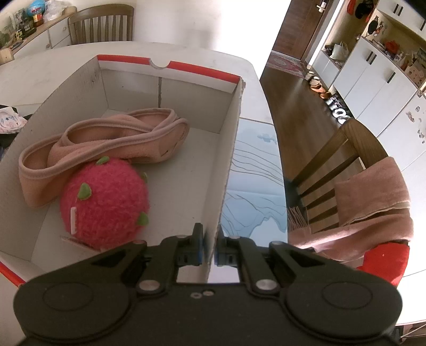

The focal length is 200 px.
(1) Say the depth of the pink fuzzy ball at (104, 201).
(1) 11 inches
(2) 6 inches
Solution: (2)
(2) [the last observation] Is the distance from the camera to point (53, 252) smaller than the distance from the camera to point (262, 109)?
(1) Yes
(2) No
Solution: (1)
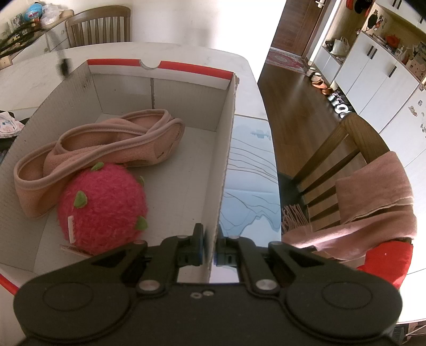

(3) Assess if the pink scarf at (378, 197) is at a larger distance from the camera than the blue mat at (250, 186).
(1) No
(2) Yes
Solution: (2)
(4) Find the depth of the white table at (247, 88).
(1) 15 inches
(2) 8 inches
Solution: (1)
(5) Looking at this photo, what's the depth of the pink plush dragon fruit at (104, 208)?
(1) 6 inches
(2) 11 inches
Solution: (1)
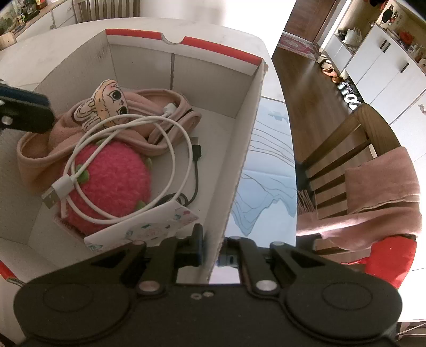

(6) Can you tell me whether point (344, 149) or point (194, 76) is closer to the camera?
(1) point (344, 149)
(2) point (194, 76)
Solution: (2)
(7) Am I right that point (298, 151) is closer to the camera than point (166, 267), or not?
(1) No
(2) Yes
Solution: (1)
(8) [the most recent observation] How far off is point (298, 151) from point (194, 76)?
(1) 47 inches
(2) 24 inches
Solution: (1)
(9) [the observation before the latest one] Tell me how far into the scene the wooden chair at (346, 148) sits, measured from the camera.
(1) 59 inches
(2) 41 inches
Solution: (1)
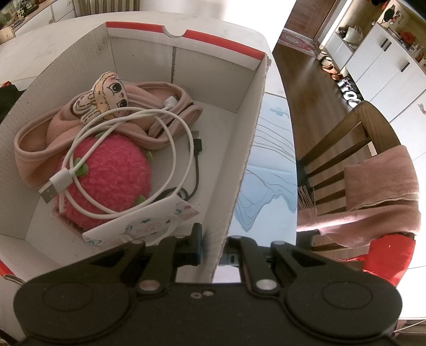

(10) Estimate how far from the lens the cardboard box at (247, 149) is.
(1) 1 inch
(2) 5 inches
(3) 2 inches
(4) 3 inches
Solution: (2)
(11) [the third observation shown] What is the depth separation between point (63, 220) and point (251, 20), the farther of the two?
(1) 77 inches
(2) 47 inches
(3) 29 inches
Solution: (3)
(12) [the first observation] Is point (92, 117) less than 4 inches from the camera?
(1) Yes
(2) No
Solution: (2)
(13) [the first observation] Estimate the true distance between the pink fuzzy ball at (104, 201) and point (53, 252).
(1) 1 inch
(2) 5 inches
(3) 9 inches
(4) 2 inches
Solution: (2)
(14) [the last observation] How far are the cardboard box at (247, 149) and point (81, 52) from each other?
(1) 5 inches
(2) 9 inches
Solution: (2)
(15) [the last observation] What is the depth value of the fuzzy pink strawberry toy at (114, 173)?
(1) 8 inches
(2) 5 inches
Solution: (2)
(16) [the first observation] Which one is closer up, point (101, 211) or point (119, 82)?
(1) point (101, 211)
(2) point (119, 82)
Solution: (1)
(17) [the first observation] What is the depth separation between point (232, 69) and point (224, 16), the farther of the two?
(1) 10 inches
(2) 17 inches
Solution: (2)
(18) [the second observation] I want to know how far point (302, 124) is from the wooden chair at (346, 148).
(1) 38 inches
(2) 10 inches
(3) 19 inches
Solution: (3)
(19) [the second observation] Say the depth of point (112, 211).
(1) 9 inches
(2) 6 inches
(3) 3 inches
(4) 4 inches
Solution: (2)
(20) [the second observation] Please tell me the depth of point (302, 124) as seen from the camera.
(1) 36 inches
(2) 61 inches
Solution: (2)
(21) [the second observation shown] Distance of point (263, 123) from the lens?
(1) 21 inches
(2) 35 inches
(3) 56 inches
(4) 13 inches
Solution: (4)
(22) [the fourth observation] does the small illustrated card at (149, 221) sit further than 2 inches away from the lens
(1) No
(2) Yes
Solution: (2)
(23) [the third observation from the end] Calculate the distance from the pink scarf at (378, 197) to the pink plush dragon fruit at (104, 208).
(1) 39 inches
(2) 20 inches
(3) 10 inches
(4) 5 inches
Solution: (2)
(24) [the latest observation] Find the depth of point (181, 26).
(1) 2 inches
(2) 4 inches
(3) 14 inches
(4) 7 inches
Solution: (3)
